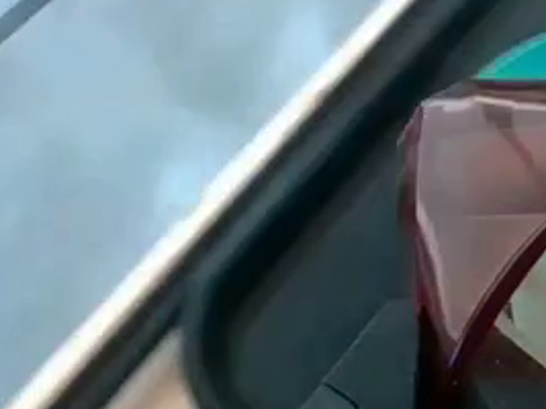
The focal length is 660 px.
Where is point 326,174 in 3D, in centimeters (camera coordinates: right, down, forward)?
(3.2, -1.7, 38.9)

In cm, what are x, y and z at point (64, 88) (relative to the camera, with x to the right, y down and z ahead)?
(-49.1, -27.6, 167.7)

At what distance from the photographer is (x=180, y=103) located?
1.591 metres

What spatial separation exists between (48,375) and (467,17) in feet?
1.095

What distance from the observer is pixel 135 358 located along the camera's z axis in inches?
14.36

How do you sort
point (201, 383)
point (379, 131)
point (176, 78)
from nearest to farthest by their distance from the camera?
1. point (201, 383)
2. point (379, 131)
3. point (176, 78)

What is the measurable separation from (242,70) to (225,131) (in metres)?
0.172

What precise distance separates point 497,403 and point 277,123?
14.18 inches

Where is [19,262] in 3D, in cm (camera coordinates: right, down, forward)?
(-52.5, 12.4, 147.8)

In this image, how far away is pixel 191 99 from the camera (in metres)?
1.591

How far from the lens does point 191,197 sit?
57.76 inches

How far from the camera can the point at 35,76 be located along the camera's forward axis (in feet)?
5.613

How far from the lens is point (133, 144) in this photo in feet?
5.133

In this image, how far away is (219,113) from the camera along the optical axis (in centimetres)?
155.7

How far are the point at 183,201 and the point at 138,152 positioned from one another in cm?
17.5

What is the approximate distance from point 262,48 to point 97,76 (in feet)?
1.331

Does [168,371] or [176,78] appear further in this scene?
[176,78]

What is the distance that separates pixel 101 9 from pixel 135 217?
62.6 cm

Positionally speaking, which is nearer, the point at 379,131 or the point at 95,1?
the point at 379,131

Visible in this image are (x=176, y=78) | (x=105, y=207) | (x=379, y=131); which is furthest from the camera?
(x=176, y=78)

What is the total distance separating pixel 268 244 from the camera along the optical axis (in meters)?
0.378

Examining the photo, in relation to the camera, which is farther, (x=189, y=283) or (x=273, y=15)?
(x=273, y=15)

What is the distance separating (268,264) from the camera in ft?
1.248
